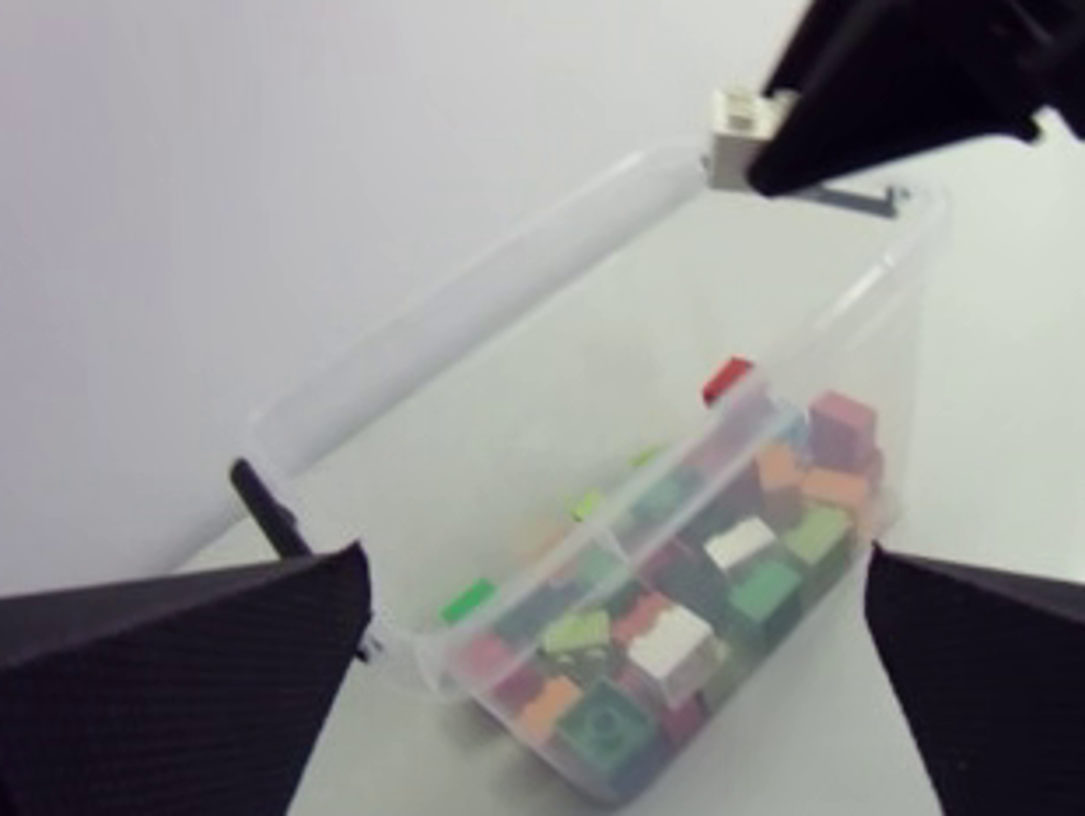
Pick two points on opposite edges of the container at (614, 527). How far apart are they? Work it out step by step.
True size ≈ 24.1 cm
Edges: (515, 231), (799, 635)
Size in pixels = √((799 - 515)² + (635 - 231)²) = 494 px
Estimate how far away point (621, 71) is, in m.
0.700
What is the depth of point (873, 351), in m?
0.308
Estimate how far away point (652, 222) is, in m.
0.432
